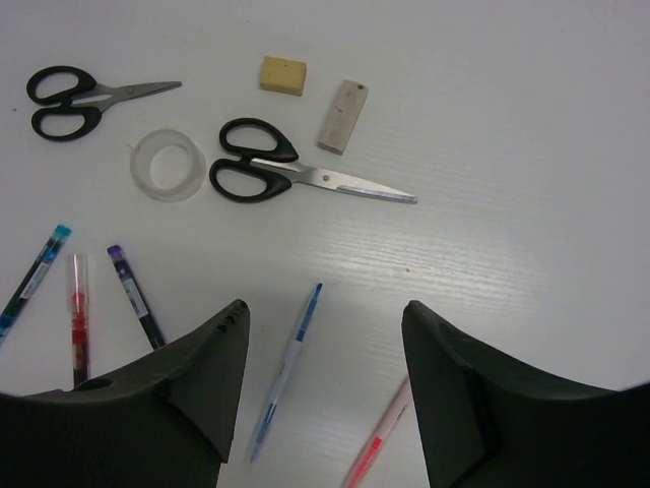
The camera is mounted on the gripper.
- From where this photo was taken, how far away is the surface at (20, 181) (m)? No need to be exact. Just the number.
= 0.30
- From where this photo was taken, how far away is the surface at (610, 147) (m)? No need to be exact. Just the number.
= 0.31
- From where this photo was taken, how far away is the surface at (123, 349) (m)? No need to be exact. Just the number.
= 0.29
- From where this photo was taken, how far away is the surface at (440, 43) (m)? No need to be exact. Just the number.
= 0.31
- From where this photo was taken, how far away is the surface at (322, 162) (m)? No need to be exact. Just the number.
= 0.31
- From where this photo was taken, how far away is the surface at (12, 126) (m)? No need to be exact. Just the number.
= 0.31
